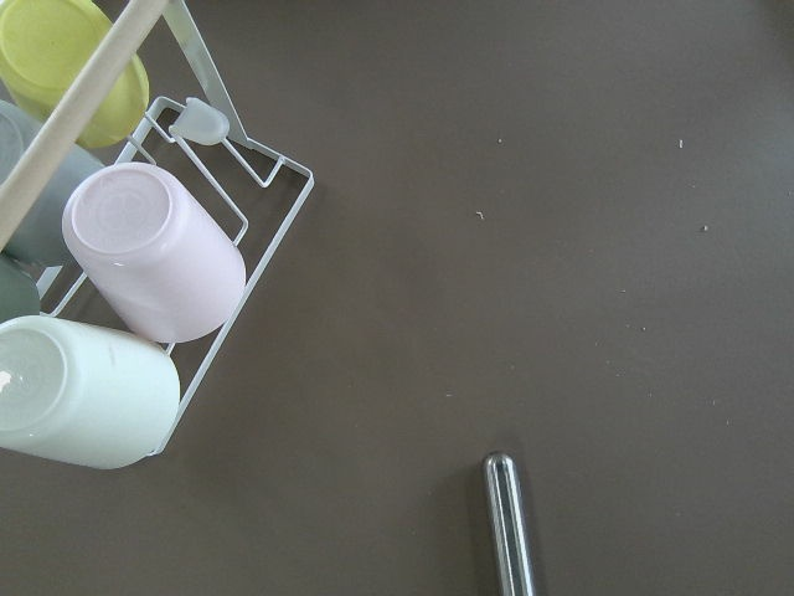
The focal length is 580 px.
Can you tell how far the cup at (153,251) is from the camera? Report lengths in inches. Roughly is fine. 10 in
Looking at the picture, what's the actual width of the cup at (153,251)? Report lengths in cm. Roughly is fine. 6 cm
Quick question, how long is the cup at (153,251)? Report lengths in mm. 100 mm
